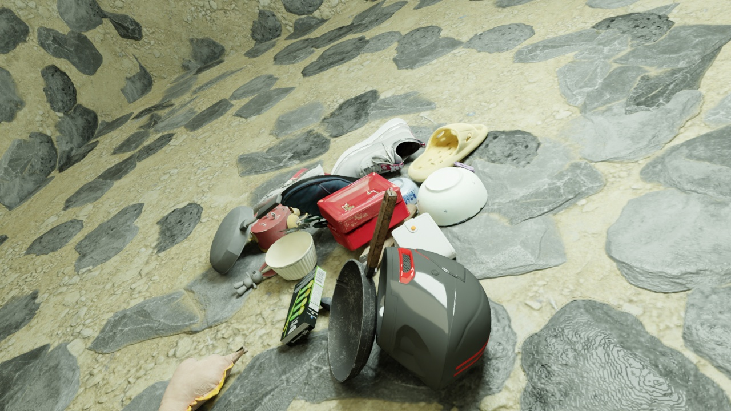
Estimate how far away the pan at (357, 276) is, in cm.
84.4
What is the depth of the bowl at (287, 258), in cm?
117.2
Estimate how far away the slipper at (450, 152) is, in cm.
127.7
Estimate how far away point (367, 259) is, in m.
1.05
